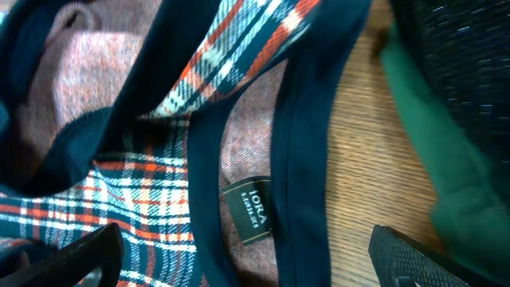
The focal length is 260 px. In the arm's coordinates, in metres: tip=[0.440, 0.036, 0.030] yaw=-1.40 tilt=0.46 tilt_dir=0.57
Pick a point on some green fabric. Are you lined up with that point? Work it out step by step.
Green fabric: at (470, 179)
Going straight down, the gripper lands at: (265, 212)
Error right in the image: about 0.087 m
Error up in the image: about 0.020 m
Image right, in the arm's axes = (cos(yaw), sin(yaw)) = (cos(-1.40), sin(-1.40)) = (0.170, -0.985)
Image up, in the arm's axes = (-sin(yaw), cos(yaw)) = (0.985, 0.170)
Move = error right * image right + error up * image up = 0.087 * (0.170, -0.985) + 0.020 * (0.985, 0.170) = (0.034, -0.082) m
Goal = tip + move = (0.440, 0.036) + (0.034, -0.082) = (0.474, -0.046) m
Distance to move = sqrt(0.034^2 + (-0.082)^2) = 0.089 m
Lined up (within 0.02 m)? 0.089 >= 0.02, so no
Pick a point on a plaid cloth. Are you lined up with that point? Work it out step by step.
Plaid cloth: at (131, 191)
Going straight down, the gripper lands at: (265, 212)
Error right in the image: about -0.072 m
Error up in the image: about 0.008 m
Image right, in the arm's axes = (cos(yaw), sin(yaw)) = (cos(-1.40), sin(-1.40)) = (0.170, -0.985)
Image up, in the arm's axes = (-sin(yaw), cos(yaw)) = (0.985, 0.170)
Move = error right * image right + error up * image up = -0.072 * (0.170, -0.985) + 0.008 * (0.985, 0.170) = (-0.004, 0.072) m
Goal = tip + move = (0.440, 0.036) + (-0.004, 0.072) = (0.436, 0.108) m
Distance to move = sqrt((-0.004)^2 + 0.072^2) = 0.072 m
Lined up (within 0.02 m)? 0.072 >= 0.02, so no
